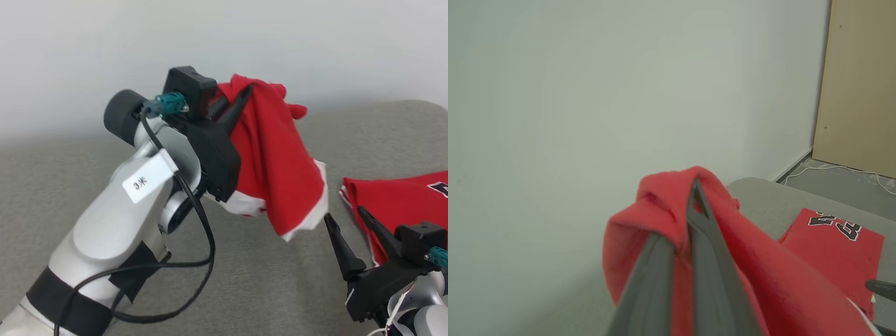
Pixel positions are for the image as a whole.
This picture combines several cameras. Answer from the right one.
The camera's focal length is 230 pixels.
**Question:** Any idea how far pixel (874, 75) is from pixel (823, 133)?
A: 0.640 m
B: 0.365 m
**Answer:** B

**Question:** Give me the range from the camera to pixel (517, 252).
A: 0.451 m
B: 0.875 m
**Answer:** A

**Question:** Find the depth of pixel (810, 240).
A: 0.388 m
B: 0.192 m
**Answer:** A

**Question:** Does pixel (610, 17) appear closer to the camera than pixel (823, 133) in this picture?
A: No
B: Yes
**Answer:** B

**Question:** Pixel (827, 96) or pixel (874, 75), which one's closer?
A: pixel (827, 96)
B: pixel (874, 75)
**Answer:** B

**Question:** What depth does the camera see pixel (523, 132) at?
A: 0.207 m
B: 0.105 m
C: 0.053 m
D: 0.407 m
**Answer:** D

